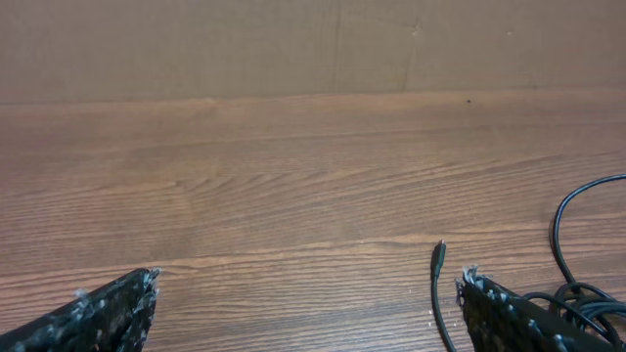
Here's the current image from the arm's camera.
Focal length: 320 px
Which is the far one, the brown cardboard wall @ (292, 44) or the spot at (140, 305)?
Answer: The more distant is the brown cardboard wall @ (292, 44).
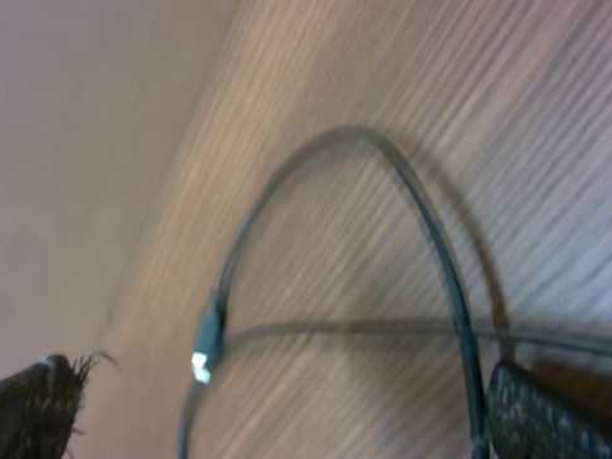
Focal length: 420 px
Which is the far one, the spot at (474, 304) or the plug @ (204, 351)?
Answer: The more distant is the plug @ (204, 351).
